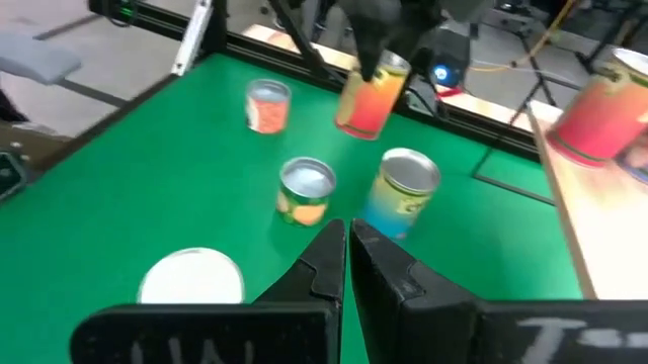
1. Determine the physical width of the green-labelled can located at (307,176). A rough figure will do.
About 6 centimetres.
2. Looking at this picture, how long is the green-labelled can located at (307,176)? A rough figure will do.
8 centimetres end to end.
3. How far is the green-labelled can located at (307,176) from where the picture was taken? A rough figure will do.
It's about 39 centimetres away.
